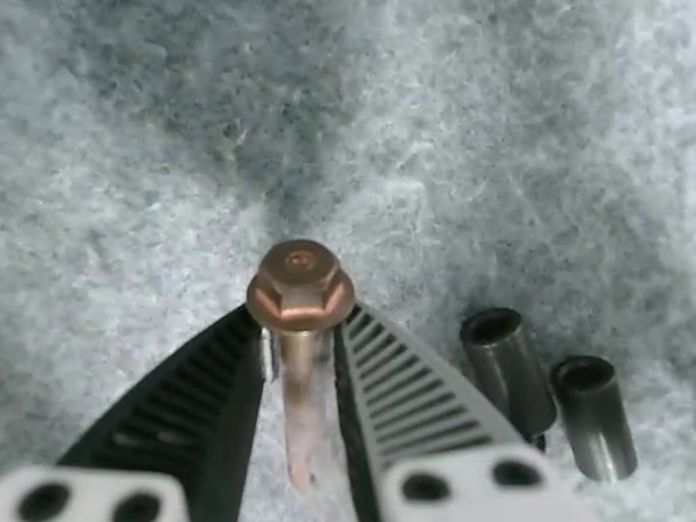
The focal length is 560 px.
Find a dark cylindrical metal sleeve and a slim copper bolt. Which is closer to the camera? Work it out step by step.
Dark cylindrical metal sleeve: pixel (584, 380), depth: about 16.4 cm
Slim copper bolt: pixel (299, 290), depth: about 10.6 cm
Compare the depths: 10.6 < 16.4
Answer: slim copper bolt
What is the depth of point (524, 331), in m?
0.157
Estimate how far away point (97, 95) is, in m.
0.138
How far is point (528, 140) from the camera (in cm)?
15.6
